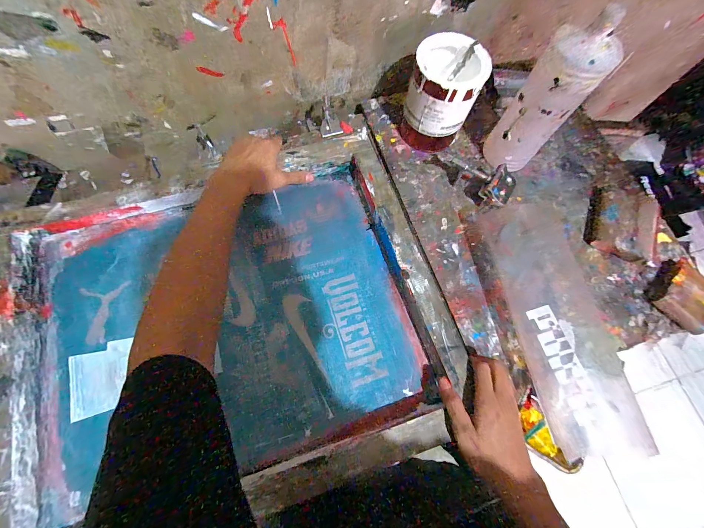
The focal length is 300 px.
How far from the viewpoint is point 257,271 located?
0.45m

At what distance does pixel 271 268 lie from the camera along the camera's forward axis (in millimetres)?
455

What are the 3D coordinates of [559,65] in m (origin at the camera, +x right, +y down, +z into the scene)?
(0.258, -0.247, 0.370)

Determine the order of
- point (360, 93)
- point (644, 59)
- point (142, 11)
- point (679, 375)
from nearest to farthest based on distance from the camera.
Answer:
point (142, 11) < point (360, 93) < point (644, 59) < point (679, 375)

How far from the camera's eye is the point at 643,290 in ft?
1.57

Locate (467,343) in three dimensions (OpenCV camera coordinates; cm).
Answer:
(17.1, 11.8, 44.0)

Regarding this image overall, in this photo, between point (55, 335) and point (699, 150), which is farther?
point (699, 150)

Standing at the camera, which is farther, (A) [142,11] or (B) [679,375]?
(B) [679,375]

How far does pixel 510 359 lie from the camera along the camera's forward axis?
0.43m

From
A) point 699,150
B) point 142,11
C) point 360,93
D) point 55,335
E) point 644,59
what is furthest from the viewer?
point 699,150

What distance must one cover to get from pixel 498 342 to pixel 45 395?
0.62 meters

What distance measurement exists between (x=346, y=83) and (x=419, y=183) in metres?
0.23

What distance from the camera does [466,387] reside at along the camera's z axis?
371 mm

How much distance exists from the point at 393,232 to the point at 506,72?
0.41 metres

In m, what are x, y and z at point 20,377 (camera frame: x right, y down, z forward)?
(-0.412, 0.141, 0.369)

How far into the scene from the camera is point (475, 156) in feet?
1.79

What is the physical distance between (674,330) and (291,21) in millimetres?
739

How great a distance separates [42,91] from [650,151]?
215.2 centimetres

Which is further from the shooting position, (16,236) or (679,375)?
(679,375)

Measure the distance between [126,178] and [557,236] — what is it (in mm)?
740

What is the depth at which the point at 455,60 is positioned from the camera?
47.7cm

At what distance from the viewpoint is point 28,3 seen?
33.9 cm

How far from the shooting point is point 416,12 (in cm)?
46.9
